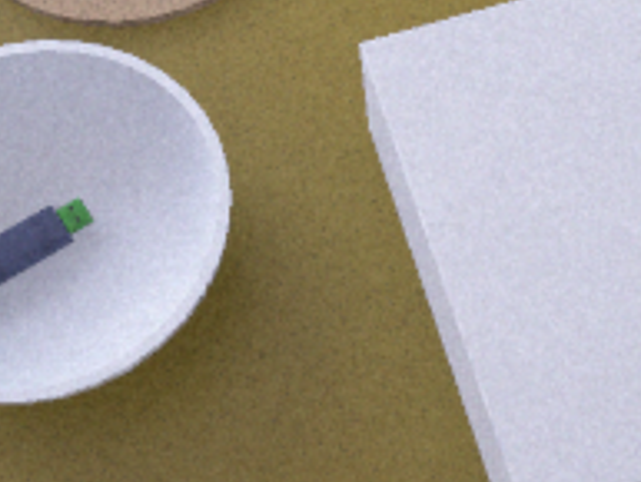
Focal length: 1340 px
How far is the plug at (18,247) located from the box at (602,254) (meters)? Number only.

0.155

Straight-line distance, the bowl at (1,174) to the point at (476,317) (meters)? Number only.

0.148

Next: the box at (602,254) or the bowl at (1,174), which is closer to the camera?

box

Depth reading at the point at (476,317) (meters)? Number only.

0.315

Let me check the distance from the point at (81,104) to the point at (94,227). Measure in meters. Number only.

0.034

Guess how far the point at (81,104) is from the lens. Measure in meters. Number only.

0.386

